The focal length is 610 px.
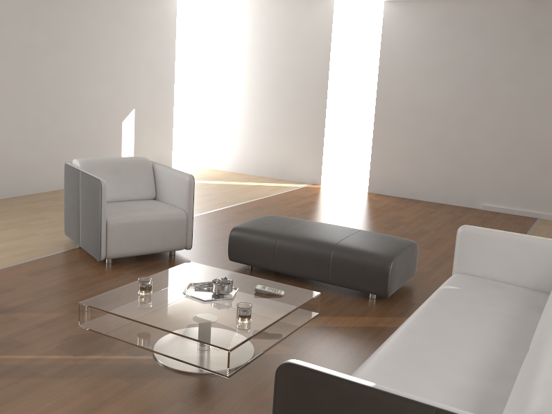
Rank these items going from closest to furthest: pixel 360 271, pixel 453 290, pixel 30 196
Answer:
pixel 453 290 < pixel 360 271 < pixel 30 196

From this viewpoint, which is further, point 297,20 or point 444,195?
point 297,20

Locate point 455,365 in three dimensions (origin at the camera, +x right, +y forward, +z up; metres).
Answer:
(0.70, 2.44, -0.62)

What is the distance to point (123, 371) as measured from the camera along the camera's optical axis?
119 inches

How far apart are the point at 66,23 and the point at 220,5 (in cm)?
276

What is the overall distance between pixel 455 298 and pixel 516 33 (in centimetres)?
502

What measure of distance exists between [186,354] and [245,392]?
329 millimetres

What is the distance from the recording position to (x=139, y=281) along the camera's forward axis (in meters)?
3.21

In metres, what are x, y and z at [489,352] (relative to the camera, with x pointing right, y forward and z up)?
(0.89, 2.60, -0.61)

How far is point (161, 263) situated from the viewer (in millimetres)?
4716

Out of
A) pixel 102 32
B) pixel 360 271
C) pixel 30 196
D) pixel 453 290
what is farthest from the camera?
pixel 102 32

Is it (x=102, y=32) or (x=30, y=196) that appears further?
(x=102, y=32)

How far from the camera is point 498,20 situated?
7.20m

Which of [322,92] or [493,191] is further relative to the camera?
[322,92]

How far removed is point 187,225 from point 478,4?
4.70m

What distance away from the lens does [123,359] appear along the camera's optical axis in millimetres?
3143

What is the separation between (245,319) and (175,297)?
1.53ft

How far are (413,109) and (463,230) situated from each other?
450 cm

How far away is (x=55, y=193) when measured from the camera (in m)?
7.02

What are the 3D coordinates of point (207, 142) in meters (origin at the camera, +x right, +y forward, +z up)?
(-1.07, 9.52, 1.00)

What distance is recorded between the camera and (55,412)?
2631 millimetres

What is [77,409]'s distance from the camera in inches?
105

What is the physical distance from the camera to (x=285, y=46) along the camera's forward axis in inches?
339
